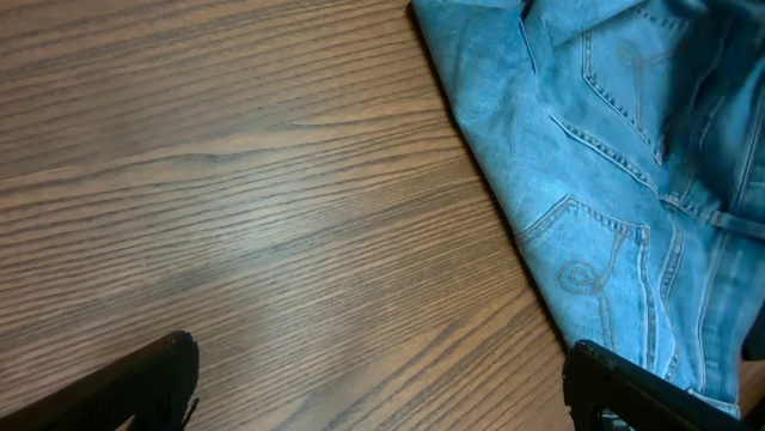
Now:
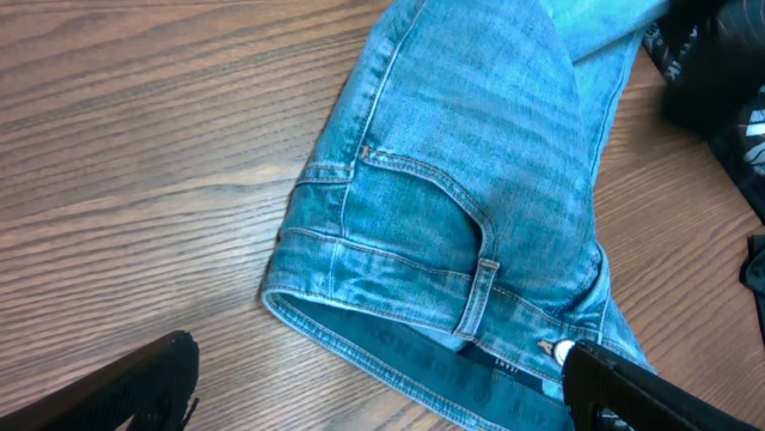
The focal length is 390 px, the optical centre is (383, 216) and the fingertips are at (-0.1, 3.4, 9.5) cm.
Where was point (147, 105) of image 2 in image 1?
[108, 69]
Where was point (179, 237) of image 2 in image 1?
[149, 209]
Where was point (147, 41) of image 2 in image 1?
[107, 1]
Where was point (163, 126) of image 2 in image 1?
[126, 91]
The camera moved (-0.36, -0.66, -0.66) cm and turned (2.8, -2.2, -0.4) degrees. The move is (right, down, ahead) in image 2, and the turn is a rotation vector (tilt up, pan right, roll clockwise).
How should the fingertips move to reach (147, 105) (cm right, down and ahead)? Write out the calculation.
Match in image 1: (108, 69)
Lens distortion: small, but the shift is too small to rely on once the turn is undone
Depth ≈ 23.9 cm
Right of the camera ≈ -14.7 cm
Down from the camera ≈ -6.8 cm
From the fingertips = (right, down, depth) − fingertips = (-14.7, -6.8, 23.9) − (-0.1, 3.4, 9.5) = (-14.6, -10.2, 14.4) cm
Between the fingers? no
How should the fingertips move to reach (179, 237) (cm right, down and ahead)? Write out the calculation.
Match in image 1: (149, 209)
Lens distortion: small, but the shift is too small to rely on once the turn is undone
Depth ≈ 22.8 cm
Right of the camera = (x − centre x) × depth / focal length = (179 − 383) × 22.8 / 390 = -11.9 cm
Down from the camera = (y − centre y) × depth / focal length = (237 − 216) × 22.8 / 390 = 1.2 cm
From the fingertips = (right, down, depth) − fingertips = (-11.9, 1.2, 22.8) − (-0.1, 3.4, 9.5) = (-11.8, -2.2, 13.3) cm
Between the fingers? no
